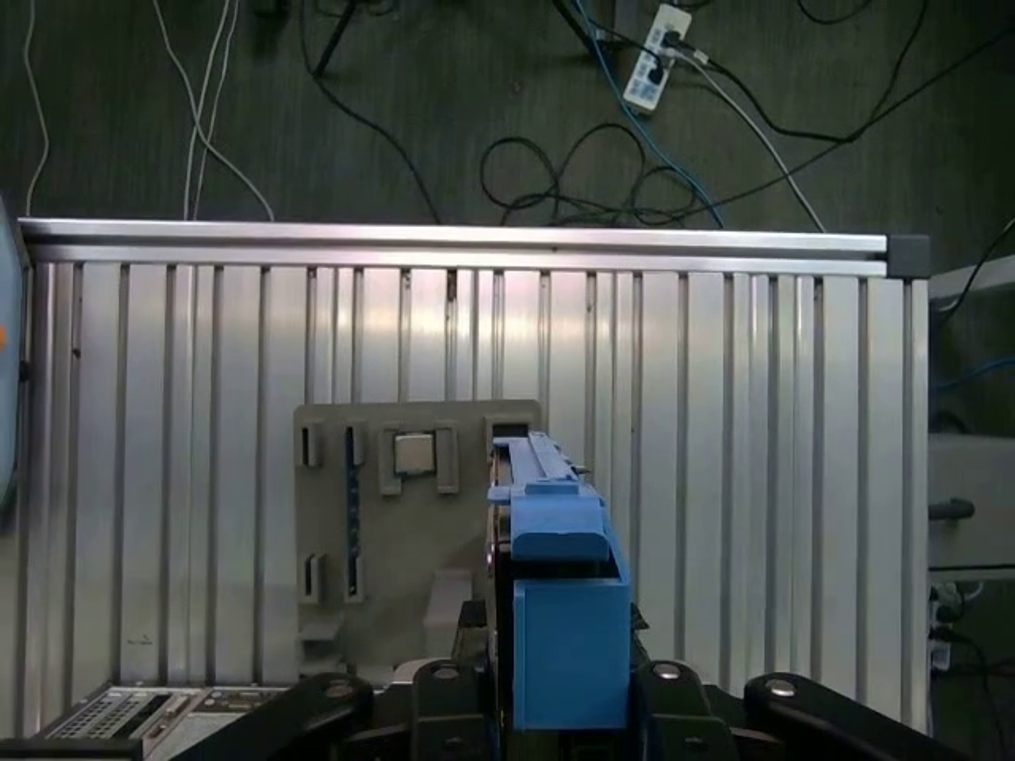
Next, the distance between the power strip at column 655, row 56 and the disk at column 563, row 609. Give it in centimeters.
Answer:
151.3 cm
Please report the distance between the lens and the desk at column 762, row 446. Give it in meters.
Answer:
I'd say 0.543 m.
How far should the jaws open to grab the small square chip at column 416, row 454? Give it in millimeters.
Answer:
That'd be about 32 mm.
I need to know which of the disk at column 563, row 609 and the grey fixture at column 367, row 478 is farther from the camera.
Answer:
That's the grey fixture.
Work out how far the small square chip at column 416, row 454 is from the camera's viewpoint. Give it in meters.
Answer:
0.520 m from the camera.
